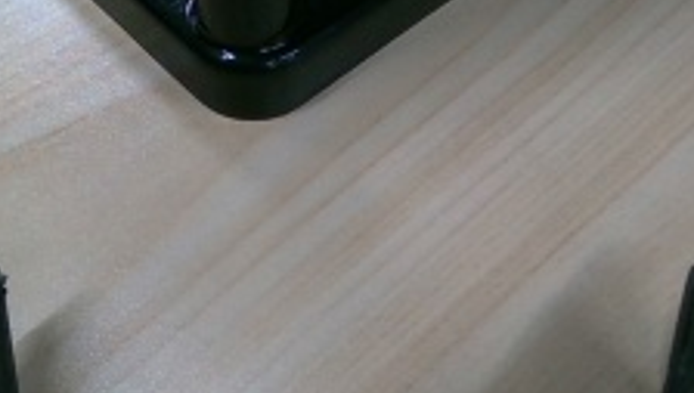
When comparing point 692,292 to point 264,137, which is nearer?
point 692,292

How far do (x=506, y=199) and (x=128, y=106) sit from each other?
6.7cm

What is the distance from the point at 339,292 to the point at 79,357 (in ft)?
0.133

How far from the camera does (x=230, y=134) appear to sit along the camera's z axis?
117 millimetres

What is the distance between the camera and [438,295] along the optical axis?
0.347ft

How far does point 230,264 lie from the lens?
0.344 ft

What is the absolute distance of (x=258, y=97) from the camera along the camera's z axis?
0.377 feet

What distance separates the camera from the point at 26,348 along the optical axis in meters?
0.094

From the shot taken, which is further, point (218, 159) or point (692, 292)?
point (218, 159)

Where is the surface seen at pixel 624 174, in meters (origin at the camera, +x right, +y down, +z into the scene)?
(0.047, -0.003, 0.122)

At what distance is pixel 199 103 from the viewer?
0.120 meters

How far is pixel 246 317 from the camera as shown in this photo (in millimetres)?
101

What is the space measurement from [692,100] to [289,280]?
0.083 metres

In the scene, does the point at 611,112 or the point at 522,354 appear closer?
the point at 522,354

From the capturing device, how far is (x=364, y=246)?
0.109 m

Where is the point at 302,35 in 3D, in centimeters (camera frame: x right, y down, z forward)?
(-0.8, -2.7, 11.4)

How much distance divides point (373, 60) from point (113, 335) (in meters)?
0.069

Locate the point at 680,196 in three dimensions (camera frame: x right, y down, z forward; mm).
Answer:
(56, 0, 121)

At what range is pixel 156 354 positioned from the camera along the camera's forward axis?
9.6cm

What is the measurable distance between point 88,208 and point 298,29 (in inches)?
1.81
